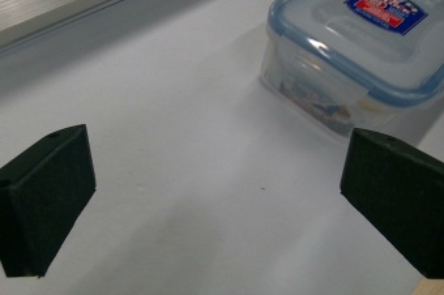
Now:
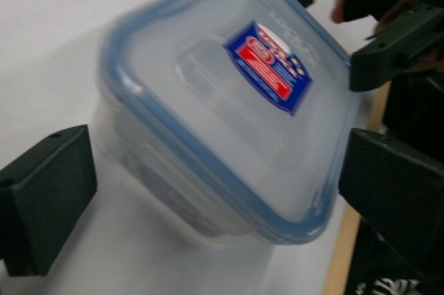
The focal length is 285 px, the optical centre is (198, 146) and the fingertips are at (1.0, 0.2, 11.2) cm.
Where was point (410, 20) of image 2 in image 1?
out of view
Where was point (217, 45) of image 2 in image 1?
[340, 2]
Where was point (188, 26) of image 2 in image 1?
out of view
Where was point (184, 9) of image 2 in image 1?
out of view
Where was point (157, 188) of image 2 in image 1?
[304, 97]
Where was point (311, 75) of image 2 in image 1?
[426, 11]
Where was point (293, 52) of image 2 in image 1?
out of view
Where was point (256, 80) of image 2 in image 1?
[370, 17]
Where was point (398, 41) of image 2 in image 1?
out of view
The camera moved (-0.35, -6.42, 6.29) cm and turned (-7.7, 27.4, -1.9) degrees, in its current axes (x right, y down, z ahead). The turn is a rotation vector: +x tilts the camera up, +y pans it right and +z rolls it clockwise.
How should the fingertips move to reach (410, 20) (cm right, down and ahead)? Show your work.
Same point in image 1: out of view, so can't triangulate
Depth by eye ≈ 12.4 cm
Right of the camera ≈ 9.4 cm
Down from the camera ≈ -5.6 cm
Offset = (right, down, depth) - fingertips = (9.4, -5.6, 12.4) - (1.0, 0.2, 11.2) = (8.4, -5.8, 1.2) cm
Between the fingers? no
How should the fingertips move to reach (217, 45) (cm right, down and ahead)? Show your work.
Same point in image 1: (340, 2)
Lens distortion: small
Corrected for the turn = (340, 2) rotated by (7.7, -27.4, 1.9) degrees = (203, -27)
Disparity in y = -27 - 45 = -72 px
Pixels from centre = -27 - 146 = -173 px
Depth = (focal length · move down - pixels from centre · move ahead) / disparity = (285 · (-6.42) - (-173) · 6.29) / (-72) = (-1829.7 - (-1088.17)) / (-72) = -741.53 / (-72) = 10.3 cm
Right of the camera = (x - centre x) · depth / focal length = (217 - 198) · 10.3 / 285 = 0.7 cm
Down from the camera = (y - centre y) · depth / focal length = (45 - 146) · 10.3 / 285 = -3.7 cm
Offset = (right, down, depth) - fingertips = (0.7, -3.7, 10.3) - (1.0, 0.2, 11.2) = (-0.3, -3.9, -0.9) cm
Between the fingers? no
